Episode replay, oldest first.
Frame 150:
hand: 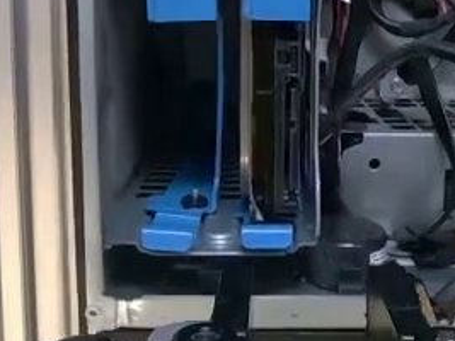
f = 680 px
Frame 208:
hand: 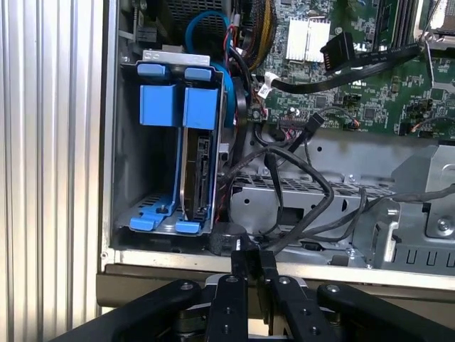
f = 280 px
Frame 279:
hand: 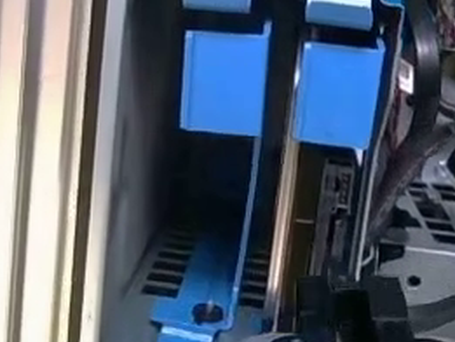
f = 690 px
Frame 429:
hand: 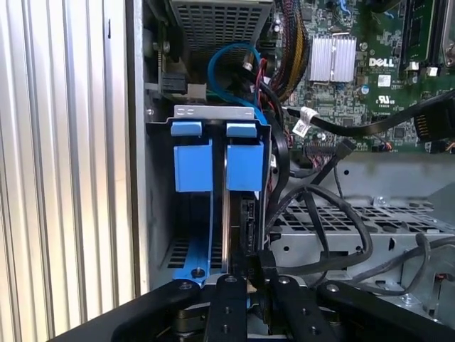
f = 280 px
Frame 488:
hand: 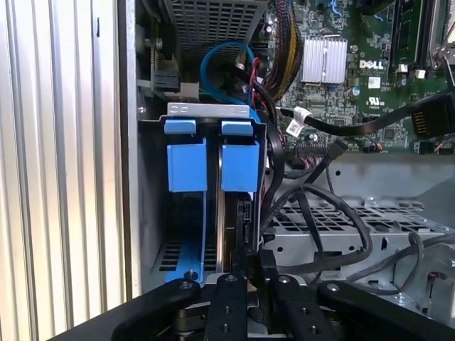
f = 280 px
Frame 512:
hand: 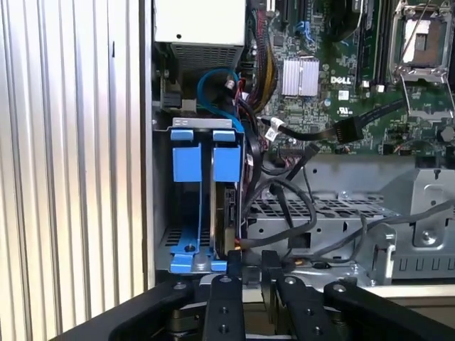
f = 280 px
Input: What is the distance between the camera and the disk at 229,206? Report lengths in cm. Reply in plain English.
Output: It's roughly 22.5 centimetres from the lens.
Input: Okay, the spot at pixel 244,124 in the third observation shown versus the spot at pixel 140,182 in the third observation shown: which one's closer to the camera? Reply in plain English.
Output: The spot at pixel 244,124 in the third observation shown is nearer.
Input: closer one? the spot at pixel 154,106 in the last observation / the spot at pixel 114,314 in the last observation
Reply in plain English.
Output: The spot at pixel 114,314 in the last observation is in front.
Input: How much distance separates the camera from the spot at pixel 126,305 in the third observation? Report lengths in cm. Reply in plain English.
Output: Roughly 23.4 centimetres.
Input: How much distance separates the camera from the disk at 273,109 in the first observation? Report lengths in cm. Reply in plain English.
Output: I'd say 21.3 centimetres.
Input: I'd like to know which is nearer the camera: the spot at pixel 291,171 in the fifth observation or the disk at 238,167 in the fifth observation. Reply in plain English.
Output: That would be the disk at 238,167 in the fifth observation.
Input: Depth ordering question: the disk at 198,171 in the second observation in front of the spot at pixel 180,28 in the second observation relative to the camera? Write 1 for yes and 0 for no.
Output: 1
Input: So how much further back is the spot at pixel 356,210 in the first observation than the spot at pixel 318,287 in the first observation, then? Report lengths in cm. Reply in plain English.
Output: The gap is 5.6 centimetres.
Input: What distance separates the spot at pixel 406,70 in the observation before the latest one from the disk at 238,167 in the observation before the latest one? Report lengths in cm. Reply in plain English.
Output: approx 22.9 centimetres
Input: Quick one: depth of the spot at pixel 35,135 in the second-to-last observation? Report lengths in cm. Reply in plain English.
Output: It's 29.2 centimetres away.
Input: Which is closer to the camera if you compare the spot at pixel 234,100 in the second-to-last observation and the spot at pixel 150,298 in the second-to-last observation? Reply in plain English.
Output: The spot at pixel 150,298 in the second-to-last observation.
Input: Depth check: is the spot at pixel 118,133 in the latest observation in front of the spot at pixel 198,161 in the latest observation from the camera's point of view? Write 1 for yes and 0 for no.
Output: 0
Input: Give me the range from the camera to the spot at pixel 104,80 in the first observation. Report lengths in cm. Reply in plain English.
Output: The camera is 22.2 centimetres from the spot at pixel 104,80 in the first observation.
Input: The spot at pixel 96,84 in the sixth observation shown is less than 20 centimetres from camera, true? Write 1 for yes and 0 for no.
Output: 0
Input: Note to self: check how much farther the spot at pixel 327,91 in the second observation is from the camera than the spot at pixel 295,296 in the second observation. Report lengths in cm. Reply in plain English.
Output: Approximately 21.4 centimetres.
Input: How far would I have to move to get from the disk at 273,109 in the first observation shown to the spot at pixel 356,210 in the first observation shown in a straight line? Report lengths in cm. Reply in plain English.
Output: Roughly 8.1 centimetres.
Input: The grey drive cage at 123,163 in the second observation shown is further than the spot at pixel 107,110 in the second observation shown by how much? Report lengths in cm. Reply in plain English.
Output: Depth difference is 3.7 centimetres.
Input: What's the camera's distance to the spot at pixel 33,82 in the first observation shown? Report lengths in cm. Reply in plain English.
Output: About 36.9 centimetres.
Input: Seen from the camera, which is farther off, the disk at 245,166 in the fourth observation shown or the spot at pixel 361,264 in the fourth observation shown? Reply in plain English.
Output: The spot at pixel 361,264 in the fourth observation shown lies farther out.
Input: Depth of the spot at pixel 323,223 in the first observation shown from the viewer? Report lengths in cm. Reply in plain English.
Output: The spot at pixel 323,223 in the first observation shown sits about 25.2 centimetres away.
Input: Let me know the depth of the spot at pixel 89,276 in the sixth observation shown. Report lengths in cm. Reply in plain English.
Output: Its depth is about 37.7 centimetres.
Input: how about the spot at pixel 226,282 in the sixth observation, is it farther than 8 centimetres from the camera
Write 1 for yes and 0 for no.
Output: 1
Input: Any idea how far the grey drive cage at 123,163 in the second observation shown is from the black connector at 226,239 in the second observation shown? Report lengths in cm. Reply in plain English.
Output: It's about 9.6 centimetres.
